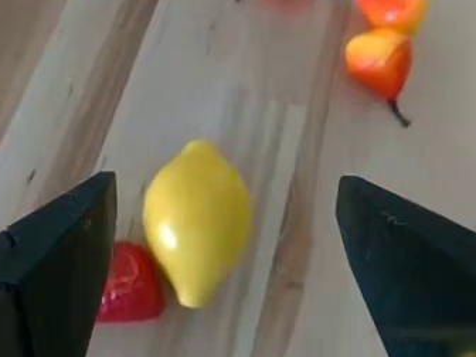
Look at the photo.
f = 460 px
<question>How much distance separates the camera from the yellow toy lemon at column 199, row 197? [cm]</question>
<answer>16.8</answer>
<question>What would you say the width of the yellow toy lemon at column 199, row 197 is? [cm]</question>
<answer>4.5</answer>
